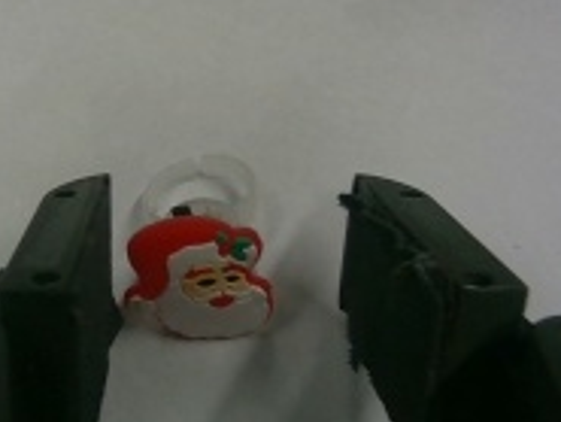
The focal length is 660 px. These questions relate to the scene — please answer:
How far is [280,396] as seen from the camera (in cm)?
10.8

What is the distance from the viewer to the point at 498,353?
76 millimetres

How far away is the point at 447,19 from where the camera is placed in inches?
5.91

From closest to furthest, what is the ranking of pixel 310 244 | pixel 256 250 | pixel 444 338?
pixel 444 338 → pixel 256 250 → pixel 310 244

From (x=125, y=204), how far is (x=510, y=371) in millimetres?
73

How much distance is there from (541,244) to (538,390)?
0.063m

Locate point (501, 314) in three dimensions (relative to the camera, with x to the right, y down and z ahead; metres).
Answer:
(0.023, 0.011, 0.074)

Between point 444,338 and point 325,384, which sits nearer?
point 444,338

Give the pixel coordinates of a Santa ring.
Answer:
(201, 265)

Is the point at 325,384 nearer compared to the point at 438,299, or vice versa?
the point at 438,299

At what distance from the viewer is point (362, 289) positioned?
0.094 meters

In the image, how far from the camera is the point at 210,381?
108mm

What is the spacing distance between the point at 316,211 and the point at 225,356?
32 mm

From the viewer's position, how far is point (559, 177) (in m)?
0.134

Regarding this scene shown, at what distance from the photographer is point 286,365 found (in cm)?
11.0

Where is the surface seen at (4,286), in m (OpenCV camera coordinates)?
(-0.029, 0.008, 0.066)

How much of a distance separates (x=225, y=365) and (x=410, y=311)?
0.040 meters

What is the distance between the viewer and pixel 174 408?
0.105 meters
